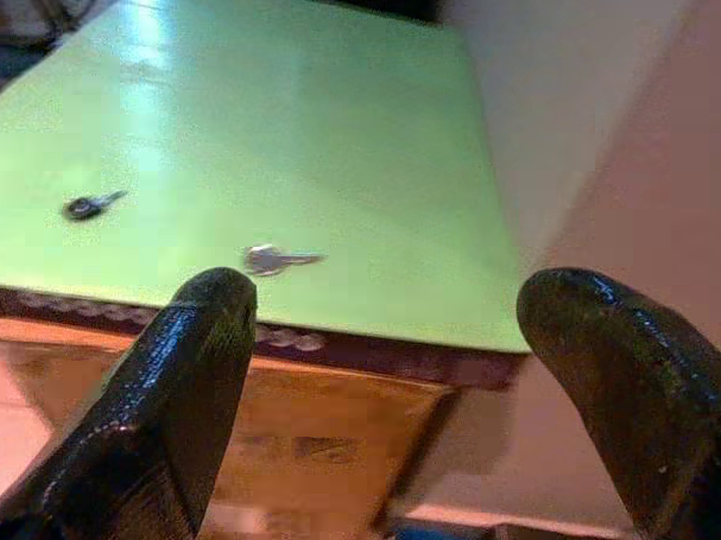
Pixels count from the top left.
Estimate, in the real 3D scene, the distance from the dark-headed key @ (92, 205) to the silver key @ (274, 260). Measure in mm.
Approx. 136 mm

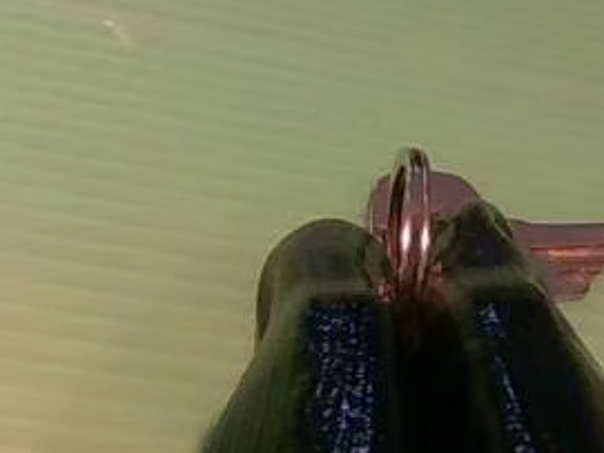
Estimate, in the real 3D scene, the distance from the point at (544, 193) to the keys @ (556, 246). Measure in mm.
Approx. 14 mm

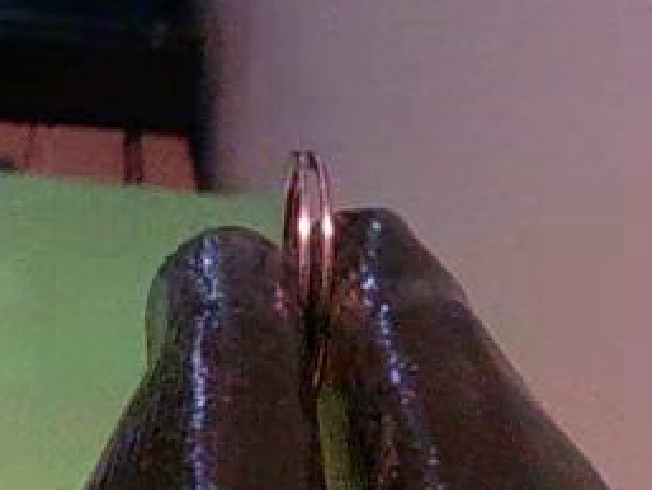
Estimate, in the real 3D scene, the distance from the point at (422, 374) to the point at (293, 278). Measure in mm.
Approx. 21 mm

